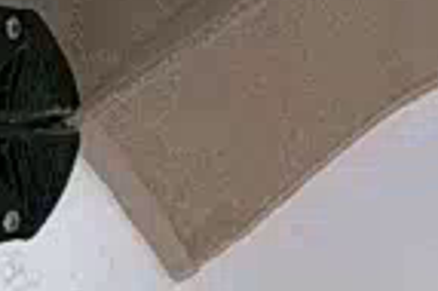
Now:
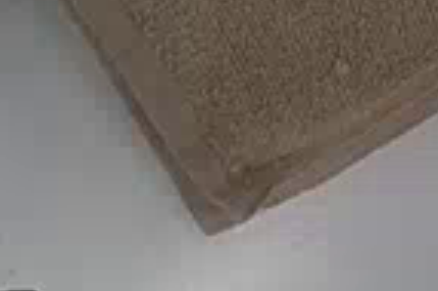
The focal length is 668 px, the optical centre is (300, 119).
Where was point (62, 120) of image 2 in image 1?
[113, 199]
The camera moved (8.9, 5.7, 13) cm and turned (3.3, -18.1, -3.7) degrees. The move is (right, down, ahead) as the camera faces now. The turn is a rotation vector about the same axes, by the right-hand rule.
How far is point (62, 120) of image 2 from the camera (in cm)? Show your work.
Match in image 1: (113, 199)
Lens distortion: small
Without the rotation = (113, 199) rotated by (-3.3, 18.1, 3.7) degrees = (322, 230)
Parallax in x = 322 - 62 = 260 px
Pixels from centre = 322 - 300 = 22 px
Depth = (focal length * move right - pixels from centre * move ahead) / parallax = (668 * 8.9 - 22 * 13) / 260 = (5945.2 - 286) / 260 = 5659.2 / 260 = 21.8 cm
